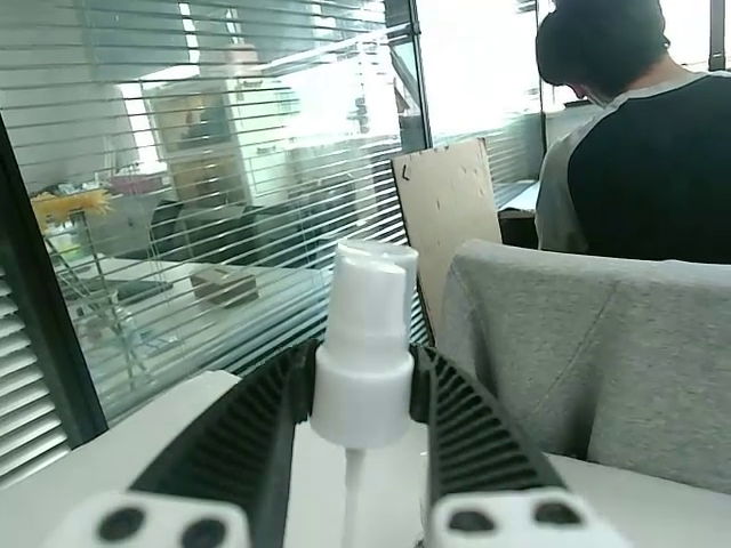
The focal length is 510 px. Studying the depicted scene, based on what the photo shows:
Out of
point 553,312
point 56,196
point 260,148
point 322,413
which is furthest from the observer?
point 260,148

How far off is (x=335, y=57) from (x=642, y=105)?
0.740 metres

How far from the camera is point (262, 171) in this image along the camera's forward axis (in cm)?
106.4

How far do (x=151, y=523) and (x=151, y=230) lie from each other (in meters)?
0.886

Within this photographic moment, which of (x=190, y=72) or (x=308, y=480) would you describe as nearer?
(x=308, y=480)

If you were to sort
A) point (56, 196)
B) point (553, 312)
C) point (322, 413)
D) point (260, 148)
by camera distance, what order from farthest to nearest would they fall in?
1. point (260, 148)
2. point (56, 196)
3. point (553, 312)
4. point (322, 413)

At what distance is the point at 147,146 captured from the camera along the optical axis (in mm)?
867

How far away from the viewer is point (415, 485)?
528mm

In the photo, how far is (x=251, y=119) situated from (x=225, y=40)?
148 mm

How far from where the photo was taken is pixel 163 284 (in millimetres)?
899

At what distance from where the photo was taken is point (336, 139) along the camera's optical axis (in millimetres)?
1241

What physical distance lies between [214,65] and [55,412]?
25.57 inches

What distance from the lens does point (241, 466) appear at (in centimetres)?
8.9

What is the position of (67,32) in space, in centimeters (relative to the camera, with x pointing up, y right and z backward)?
(35.6, -45.2, -75.8)

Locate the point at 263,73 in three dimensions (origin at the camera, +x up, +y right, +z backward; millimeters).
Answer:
(411, -228, -1058)

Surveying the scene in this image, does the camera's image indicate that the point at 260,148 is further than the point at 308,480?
Yes

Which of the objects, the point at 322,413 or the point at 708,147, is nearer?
the point at 322,413

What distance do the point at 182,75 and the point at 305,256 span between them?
0.440 metres

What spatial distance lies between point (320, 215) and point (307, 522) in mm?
799

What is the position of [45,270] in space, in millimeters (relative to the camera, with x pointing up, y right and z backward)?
(6, -459, -720)

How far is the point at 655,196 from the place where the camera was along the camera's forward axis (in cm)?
72.6

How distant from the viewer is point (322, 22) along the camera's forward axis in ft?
3.908

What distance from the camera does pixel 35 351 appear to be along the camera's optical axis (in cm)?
72.7
